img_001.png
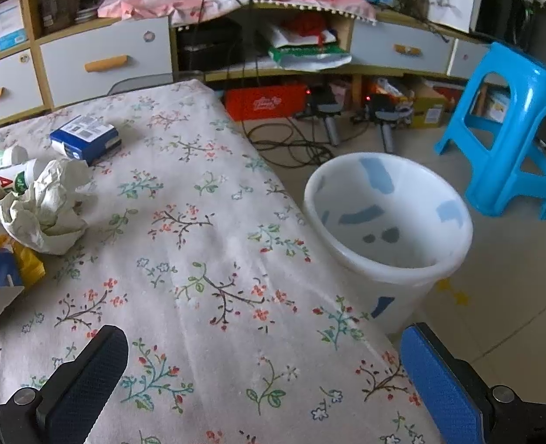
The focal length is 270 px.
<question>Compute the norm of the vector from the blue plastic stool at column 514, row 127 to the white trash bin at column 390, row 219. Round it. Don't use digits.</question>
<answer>Fifty-eight centimetres</answer>
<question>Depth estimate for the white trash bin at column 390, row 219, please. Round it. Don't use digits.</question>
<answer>Forty-two centimetres</answer>
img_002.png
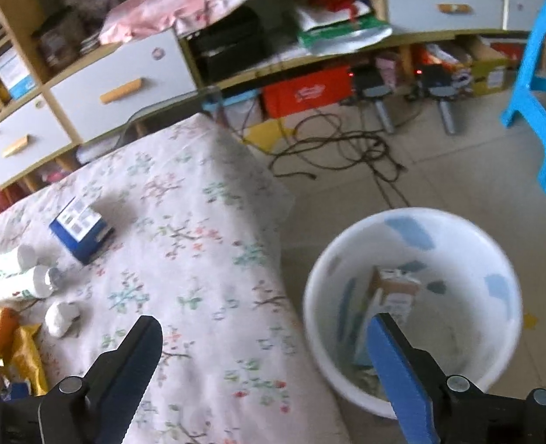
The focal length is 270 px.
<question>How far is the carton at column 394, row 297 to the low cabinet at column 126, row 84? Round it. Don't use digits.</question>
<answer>Seventy-six centimetres</answer>
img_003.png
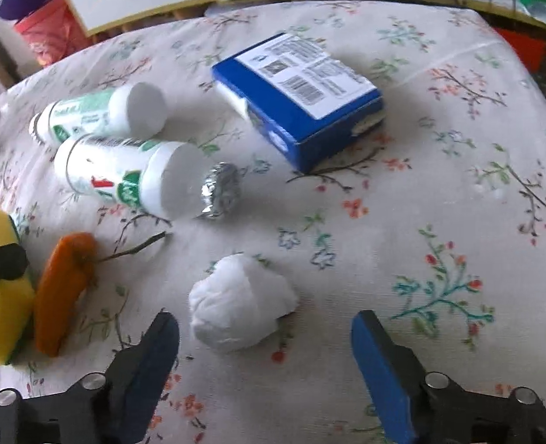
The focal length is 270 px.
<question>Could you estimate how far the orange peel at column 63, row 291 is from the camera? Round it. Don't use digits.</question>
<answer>Twelve centimetres</answer>
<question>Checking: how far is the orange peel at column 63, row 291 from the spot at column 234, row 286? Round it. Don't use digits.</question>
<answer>Nine centimetres</answer>
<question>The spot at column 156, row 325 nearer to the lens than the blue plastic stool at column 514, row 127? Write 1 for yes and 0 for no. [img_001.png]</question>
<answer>1</answer>
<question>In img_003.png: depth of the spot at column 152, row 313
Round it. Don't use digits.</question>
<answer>Twelve centimetres</answer>
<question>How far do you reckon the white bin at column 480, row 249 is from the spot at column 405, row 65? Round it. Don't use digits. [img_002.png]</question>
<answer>Eighty-one centimetres</answer>
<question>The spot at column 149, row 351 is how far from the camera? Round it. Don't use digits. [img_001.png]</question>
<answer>Seventeen centimetres</answer>
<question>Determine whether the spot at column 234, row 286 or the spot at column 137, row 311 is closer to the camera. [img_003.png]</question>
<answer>The spot at column 234, row 286</answer>
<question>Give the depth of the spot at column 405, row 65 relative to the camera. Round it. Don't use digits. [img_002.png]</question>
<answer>Eighty-one centimetres</answer>
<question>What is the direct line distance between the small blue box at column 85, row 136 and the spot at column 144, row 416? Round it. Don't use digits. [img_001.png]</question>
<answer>Thirty-one centimetres</answer>
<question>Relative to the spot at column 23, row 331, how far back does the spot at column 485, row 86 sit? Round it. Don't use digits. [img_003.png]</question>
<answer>Three centimetres</answer>
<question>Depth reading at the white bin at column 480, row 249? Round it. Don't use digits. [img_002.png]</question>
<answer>Twenty-four centimetres</answer>
